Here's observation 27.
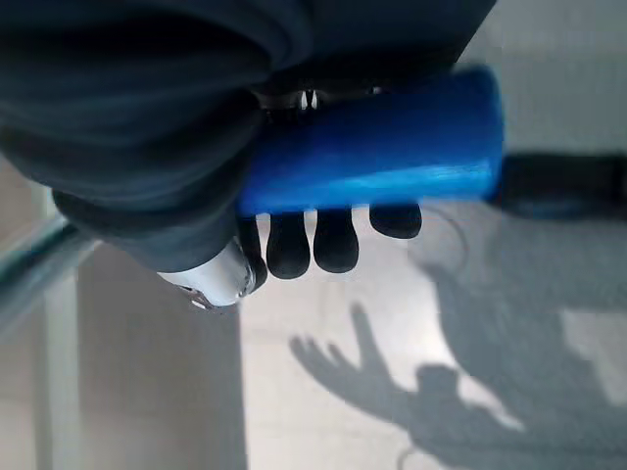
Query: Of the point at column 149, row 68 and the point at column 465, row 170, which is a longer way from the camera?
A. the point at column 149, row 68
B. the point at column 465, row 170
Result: B
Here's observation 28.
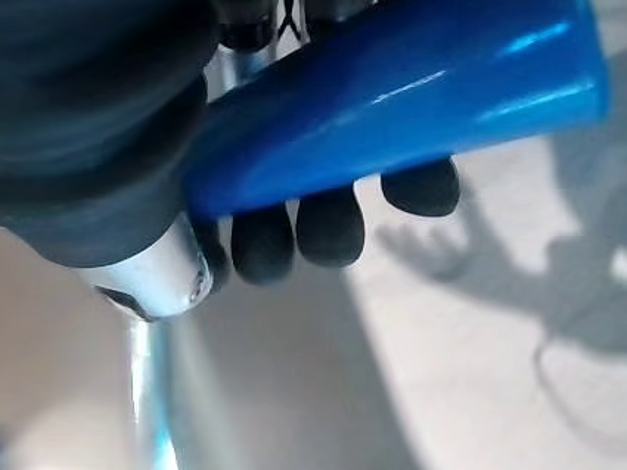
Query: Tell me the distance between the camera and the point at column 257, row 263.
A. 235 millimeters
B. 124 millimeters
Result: B
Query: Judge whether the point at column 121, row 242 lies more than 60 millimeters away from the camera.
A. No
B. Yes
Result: B
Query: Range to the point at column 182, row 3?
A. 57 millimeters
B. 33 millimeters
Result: A
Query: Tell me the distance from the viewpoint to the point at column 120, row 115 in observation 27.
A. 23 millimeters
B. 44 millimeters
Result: B
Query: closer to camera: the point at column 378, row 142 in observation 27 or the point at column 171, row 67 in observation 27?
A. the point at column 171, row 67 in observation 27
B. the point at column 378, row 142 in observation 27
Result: A
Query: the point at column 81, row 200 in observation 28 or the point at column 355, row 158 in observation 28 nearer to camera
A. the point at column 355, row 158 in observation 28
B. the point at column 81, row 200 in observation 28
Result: B
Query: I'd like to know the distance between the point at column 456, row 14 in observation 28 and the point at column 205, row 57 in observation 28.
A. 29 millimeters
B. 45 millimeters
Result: B
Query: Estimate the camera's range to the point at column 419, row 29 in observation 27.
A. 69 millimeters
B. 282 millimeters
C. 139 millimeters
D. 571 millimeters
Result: A
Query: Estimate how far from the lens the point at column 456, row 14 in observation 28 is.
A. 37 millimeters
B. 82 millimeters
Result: B
